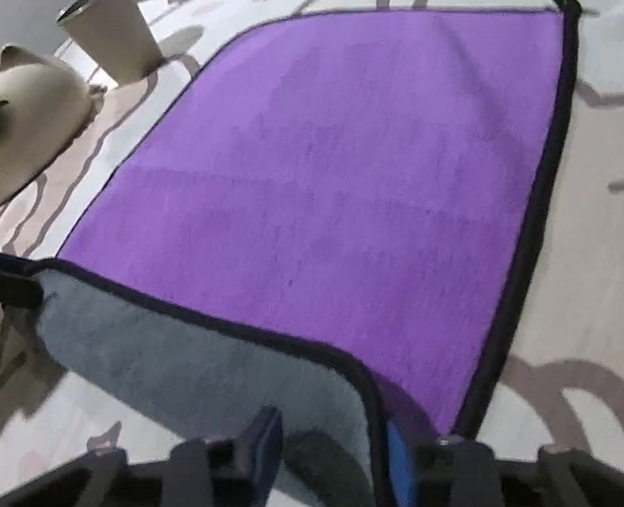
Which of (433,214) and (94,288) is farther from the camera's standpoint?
(94,288)

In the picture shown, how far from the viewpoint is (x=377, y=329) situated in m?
0.195

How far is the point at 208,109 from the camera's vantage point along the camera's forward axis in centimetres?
34.6

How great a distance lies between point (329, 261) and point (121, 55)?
1.136 feet

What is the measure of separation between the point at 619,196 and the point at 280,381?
6.63 inches

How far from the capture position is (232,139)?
30.9cm

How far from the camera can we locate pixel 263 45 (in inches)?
14.95

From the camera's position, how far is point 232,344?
8.15 inches

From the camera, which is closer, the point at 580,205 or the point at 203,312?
the point at 580,205

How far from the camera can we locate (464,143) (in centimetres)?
23.5

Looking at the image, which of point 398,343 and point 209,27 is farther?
point 209,27

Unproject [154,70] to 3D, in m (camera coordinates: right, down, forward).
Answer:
(-0.159, -0.187, 0.455)

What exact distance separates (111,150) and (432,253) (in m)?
0.297

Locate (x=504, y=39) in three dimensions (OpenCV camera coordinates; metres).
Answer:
(0.121, -0.140, 0.277)

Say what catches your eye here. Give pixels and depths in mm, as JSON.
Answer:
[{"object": "cup", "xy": [110, 27], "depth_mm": 401}, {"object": "cat", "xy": [14, 123], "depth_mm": 395}]

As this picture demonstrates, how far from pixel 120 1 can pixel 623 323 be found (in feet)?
1.515

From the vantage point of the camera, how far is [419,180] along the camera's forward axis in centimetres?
23.2

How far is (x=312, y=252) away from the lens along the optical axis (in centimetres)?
23.1
